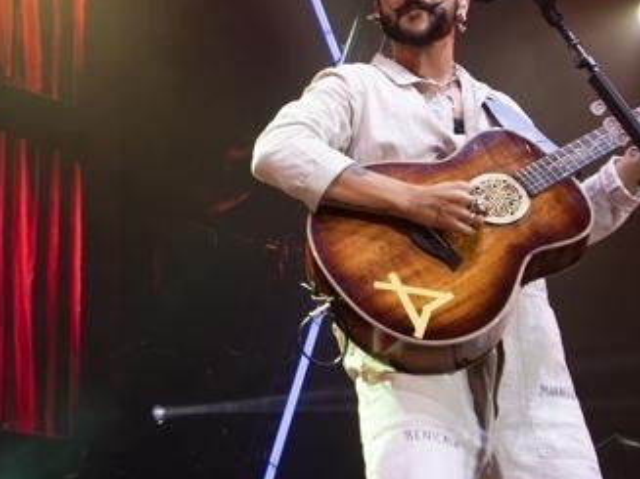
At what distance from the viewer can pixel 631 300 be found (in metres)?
8.05

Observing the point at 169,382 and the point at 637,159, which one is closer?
the point at 637,159

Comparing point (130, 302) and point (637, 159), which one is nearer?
point (637, 159)

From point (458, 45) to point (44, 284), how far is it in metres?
2.81

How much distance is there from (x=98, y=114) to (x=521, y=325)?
538cm

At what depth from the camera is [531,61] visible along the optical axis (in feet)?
25.6

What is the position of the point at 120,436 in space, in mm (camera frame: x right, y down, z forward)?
(-1113, 1104, 7228)

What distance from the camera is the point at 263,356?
7531 millimetres

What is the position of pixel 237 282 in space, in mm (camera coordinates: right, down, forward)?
(-485, 254, 7687)

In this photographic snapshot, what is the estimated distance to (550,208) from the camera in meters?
2.72

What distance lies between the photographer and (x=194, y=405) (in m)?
7.17

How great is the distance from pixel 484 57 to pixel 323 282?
5.54 metres

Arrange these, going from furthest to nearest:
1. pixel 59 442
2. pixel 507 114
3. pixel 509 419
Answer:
pixel 59 442, pixel 507 114, pixel 509 419

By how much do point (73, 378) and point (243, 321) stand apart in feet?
3.48

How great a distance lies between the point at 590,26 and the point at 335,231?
5.51 metres

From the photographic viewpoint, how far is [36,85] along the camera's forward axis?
24.4ft

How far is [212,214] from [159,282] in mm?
546

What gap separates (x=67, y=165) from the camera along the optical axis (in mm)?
7490

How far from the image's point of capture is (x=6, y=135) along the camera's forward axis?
286 inches

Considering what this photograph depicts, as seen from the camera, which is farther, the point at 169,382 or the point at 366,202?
the point at 169,382

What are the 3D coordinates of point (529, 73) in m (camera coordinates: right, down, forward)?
(1.23, -0.99, 7.84)

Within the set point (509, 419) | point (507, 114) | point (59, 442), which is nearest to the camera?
point (509, 419)

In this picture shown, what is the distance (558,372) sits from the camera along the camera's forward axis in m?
2.62
